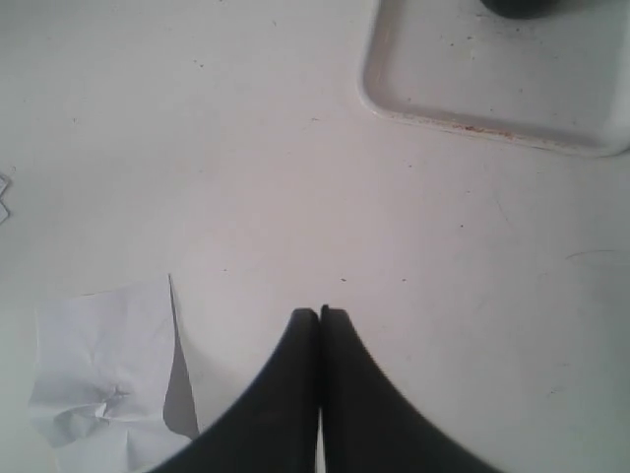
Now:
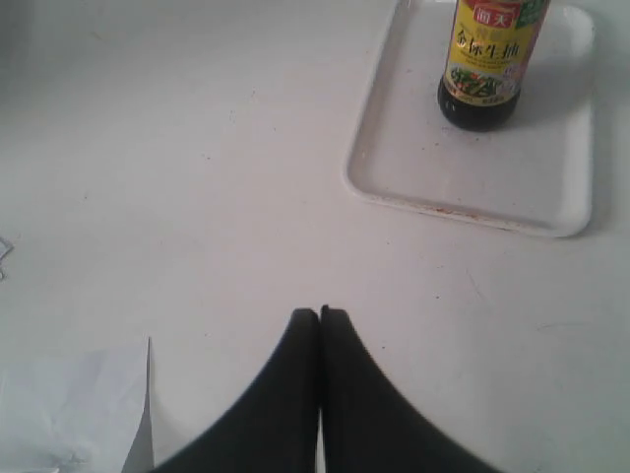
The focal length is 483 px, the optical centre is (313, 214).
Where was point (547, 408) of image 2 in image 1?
[567, 340]
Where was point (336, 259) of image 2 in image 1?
[353, 187]
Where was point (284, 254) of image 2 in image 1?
[298, 183]
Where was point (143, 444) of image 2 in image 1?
[179, 377]
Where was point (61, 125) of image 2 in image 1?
[32, 29]
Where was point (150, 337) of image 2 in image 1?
[169, 274]
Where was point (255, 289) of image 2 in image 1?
[270, 222]
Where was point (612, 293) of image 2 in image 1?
out of view
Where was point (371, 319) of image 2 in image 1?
[392, 253]
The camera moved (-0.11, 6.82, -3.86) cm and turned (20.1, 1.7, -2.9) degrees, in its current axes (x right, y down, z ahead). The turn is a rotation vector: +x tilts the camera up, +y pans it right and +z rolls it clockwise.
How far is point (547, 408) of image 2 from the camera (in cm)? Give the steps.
In image 1: (567, 340)
Lens distortion: small
Corrected for the turn = (567, 340) rotated by (-20.1, -1.7, 2.9) degrees = (580, 560)
Shift in y = 560 - 408 = 152 px
Pixels from centre = 560 - 214 = 346 px
Depth = (focal length × move down - pixels from centre × move ahead) / shift = (483 × 6.82 - 346 × (-3.86)) / 152 = (3294.06 - (-1335.56)) / 152 = 4629.62 / 152 = 30.5 cm
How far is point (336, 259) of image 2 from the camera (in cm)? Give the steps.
In image 1: (353, 187)
Lens distortion: small
Corrected for the turn = (353, 187) rotated by (-20.1, -1.7, 2.9) degrees = (337, 362)
Shift in y = 362 - 259 = 103 px
Pixels from centre = 362 - 214 = 148 px
Depth = (focal length × move down - pixels from centre × move ahead) / shift = (483 × 6.82 - 148 × (-3.86)) / 103 = (3294.06 - (-571.28)) / 103 = 3865.34 / 103 = 37.5 cm
